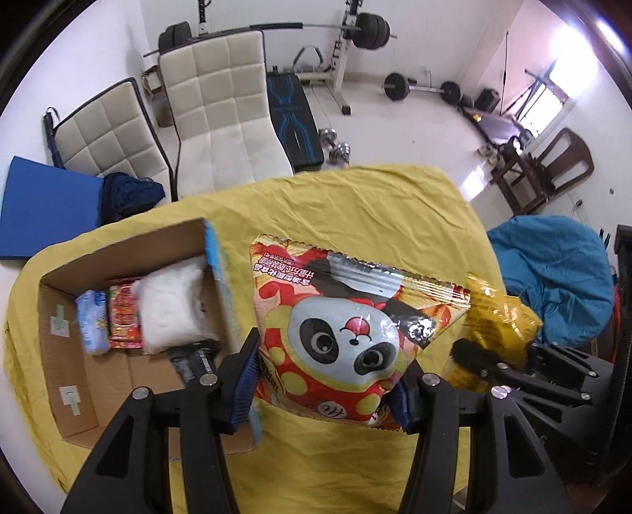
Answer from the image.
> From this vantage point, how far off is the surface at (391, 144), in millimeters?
1536 millimetres
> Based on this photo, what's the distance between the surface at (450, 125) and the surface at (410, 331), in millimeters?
2583 millimetres
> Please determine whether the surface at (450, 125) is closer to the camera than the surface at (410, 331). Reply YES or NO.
NO
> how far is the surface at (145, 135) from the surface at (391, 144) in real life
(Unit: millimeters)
1544 millimetres
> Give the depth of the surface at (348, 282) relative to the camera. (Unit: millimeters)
76 millimetres
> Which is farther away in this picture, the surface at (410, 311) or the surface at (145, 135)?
The surface at (145, 135)
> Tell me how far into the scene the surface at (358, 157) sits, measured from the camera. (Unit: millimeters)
1434 millimetres
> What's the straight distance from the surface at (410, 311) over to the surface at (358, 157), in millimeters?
1565 millimetres
